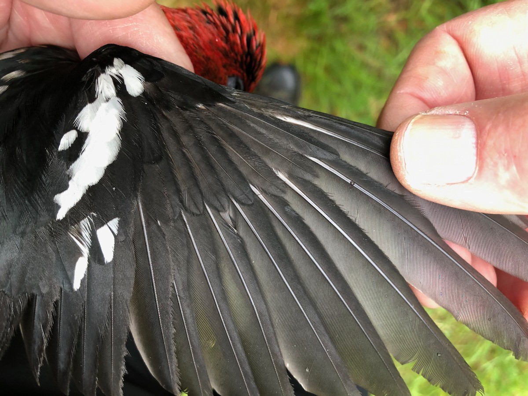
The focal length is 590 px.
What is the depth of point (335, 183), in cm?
64.1
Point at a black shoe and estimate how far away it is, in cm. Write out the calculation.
Location: (280, 83)
Endpoints: (262, 77), (300, 89)
Apparent size = sqrt((300 - 262)**2 + (89 - 77)**2) = 40 px
Actual size ~ 8.5 cm
Distance from the camera = focal length * actual size / apparent size = 590 * 8.5 / 40 = 125.4 cm
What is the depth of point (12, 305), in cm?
63.7
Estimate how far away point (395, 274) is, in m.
0.62
